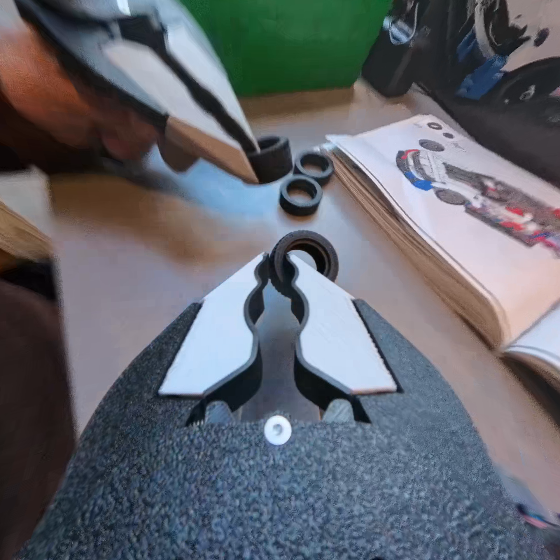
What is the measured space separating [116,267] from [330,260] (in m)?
0.174

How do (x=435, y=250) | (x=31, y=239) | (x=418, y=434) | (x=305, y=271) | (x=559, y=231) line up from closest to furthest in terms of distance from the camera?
(x=418, y=434), (x=305, y=271), (x=435, y=250), (x=559, y=231), (x=31, y=239)

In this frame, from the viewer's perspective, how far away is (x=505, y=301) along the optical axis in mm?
181

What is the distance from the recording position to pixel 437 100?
0.349 m

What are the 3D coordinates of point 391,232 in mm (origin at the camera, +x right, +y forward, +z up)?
(110, 230, 47)

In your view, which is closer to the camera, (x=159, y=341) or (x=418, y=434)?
(x=418, y=434)

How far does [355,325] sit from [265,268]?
5.8cm

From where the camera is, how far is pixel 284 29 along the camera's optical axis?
0.254 metres

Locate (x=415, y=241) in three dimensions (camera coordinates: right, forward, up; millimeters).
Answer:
(122, 212, 35)

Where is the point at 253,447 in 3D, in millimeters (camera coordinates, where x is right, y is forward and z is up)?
(-6, 49, -35)

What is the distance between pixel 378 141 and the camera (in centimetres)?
28.0

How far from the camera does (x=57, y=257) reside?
19.2 cm

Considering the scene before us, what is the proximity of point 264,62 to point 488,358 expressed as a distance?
381mm

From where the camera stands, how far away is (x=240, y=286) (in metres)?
0.105

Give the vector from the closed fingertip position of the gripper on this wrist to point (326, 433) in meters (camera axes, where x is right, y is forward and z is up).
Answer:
(0.011, -0.102, -0.047)

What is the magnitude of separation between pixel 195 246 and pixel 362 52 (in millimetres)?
335

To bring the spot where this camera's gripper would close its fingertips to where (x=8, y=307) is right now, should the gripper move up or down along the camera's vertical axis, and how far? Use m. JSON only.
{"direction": "down", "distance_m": 0.033}

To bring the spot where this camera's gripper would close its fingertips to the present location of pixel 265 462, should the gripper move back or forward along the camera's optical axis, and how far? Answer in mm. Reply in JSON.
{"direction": "back", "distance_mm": 106}

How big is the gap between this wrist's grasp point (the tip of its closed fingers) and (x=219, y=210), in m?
0.110

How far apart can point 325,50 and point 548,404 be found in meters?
0.420

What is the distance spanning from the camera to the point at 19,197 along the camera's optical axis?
1.004 meters

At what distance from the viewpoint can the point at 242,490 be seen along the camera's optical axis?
4.3 centimetres

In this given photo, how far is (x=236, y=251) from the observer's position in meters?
0.212

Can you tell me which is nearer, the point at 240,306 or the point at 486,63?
the point at 240,306

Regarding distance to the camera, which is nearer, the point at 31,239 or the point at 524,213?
the point at 524,213

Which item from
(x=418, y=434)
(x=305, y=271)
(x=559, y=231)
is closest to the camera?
(x=418, y=434)

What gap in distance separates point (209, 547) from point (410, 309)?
0.210 metres
